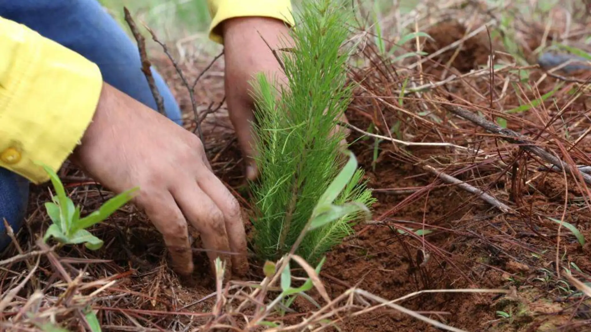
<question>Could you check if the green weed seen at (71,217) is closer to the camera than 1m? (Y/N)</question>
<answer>Y</answer>
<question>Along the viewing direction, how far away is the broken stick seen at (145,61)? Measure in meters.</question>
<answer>0.810m</answer>
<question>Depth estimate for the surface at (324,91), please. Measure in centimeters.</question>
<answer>63.6cm</answer>
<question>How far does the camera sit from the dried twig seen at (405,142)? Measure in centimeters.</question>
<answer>77.9cm</answer>
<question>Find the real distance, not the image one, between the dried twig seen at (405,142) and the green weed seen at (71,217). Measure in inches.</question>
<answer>13.3in</answer>
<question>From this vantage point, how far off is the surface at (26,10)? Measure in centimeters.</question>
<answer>87.0cm</answer>
